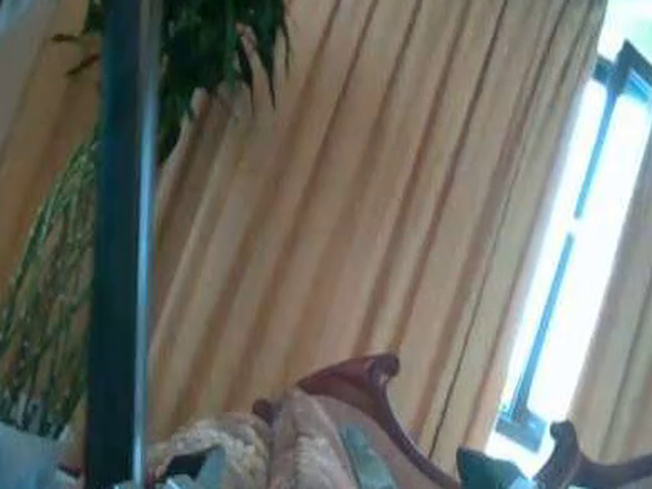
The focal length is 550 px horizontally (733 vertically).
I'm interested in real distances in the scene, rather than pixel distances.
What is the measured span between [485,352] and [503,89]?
2.816 feet

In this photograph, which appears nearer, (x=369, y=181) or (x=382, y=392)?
(x=382, y=392)

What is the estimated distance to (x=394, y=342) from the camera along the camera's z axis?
2.185m

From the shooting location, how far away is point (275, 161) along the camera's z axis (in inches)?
91.72

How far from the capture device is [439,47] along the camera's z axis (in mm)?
2428

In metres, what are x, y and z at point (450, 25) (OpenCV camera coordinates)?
(0.542, -0.716, 2.449)

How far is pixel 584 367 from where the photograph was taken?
2.267 m

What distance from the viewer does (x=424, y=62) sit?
7.920ft

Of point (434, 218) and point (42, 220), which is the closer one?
point (42, 220)

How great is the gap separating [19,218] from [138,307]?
2176 millimetres

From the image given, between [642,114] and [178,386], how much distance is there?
2.188 meters

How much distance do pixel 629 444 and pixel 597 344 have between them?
0.334m

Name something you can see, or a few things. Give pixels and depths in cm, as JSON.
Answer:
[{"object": "curtains", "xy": [409, 213], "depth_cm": 229.8}]

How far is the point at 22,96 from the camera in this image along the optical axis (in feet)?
7.524

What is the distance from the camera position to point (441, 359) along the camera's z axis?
2.186 meters

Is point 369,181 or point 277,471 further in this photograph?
point 369,181

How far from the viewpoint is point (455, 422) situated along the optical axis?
213.1cm

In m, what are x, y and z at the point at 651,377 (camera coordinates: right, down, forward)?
(1.361, 0.421, 2.286)
